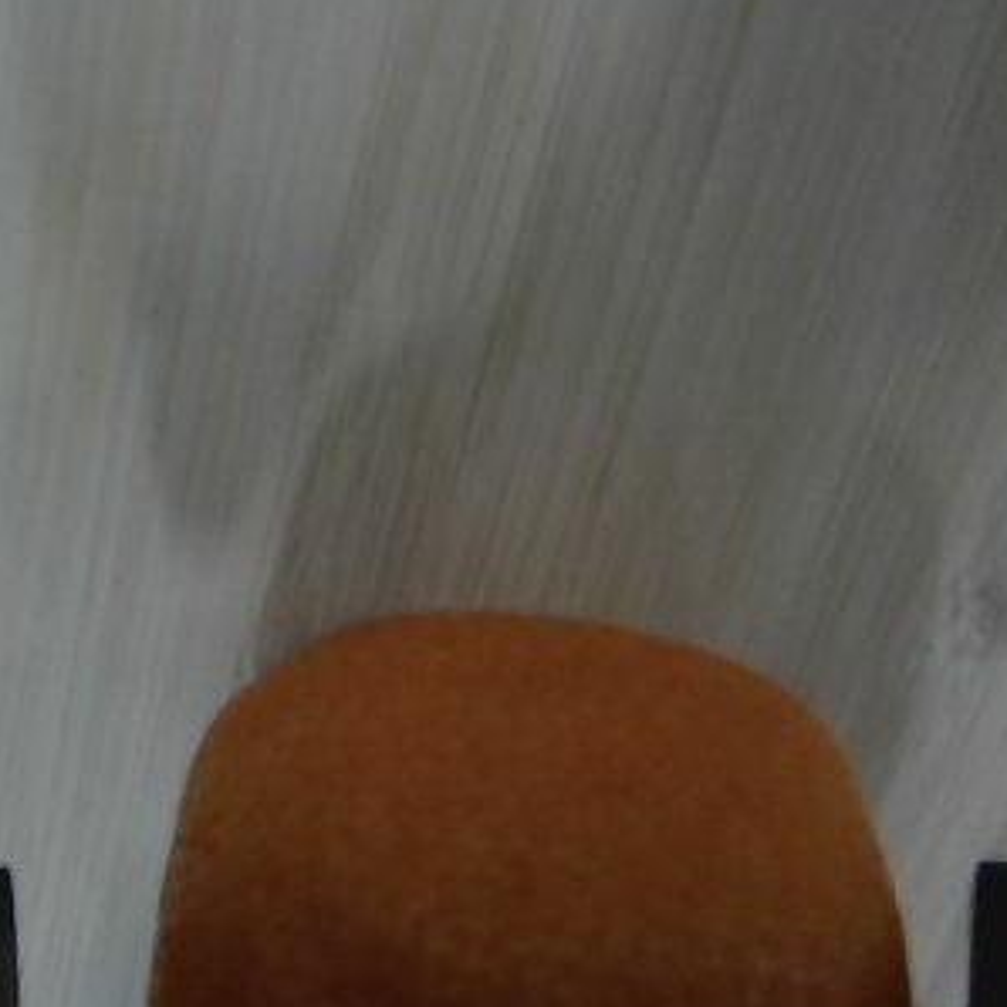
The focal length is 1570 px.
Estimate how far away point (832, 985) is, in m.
0.128
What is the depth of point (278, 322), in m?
0.162
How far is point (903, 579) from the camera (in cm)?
17.4
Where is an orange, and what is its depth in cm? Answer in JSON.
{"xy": [532, 883], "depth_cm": 12.8}
